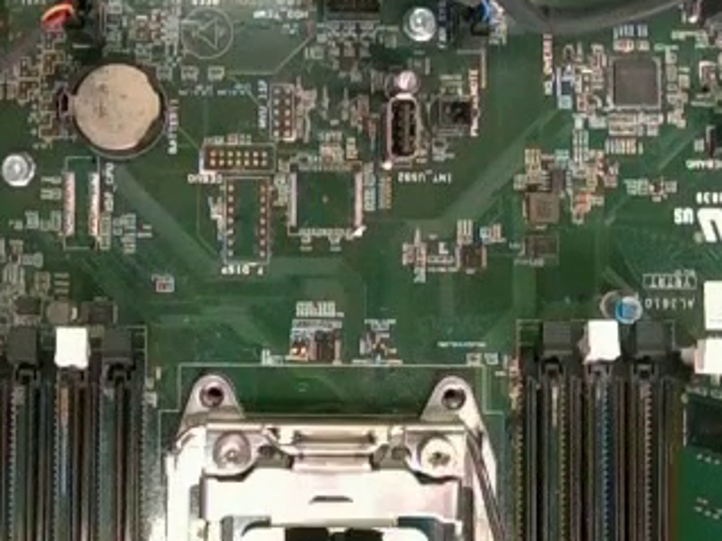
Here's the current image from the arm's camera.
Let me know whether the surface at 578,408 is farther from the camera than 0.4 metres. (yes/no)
No
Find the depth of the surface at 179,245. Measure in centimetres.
20.7 centimetres or so.
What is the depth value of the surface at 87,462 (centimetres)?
Roughly 20.3 centimetres.
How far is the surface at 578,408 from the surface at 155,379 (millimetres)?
About 98 millimetres, straight-line.
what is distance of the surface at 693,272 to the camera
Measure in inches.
Maybe 8.6 inches.
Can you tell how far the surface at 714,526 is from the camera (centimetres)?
I'd say 19.9 centimetres.
